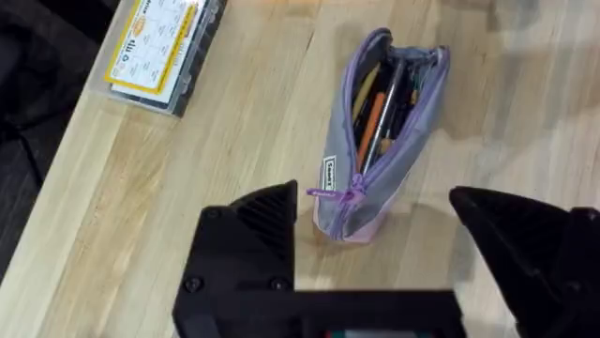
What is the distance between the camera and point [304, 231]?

Approx. 40.2 centimetres.

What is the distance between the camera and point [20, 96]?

Approx. 156.6 centimetres.

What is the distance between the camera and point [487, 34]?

Approx. 40.6 centimetres.

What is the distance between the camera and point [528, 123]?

Approx. 37.7 centimetres.

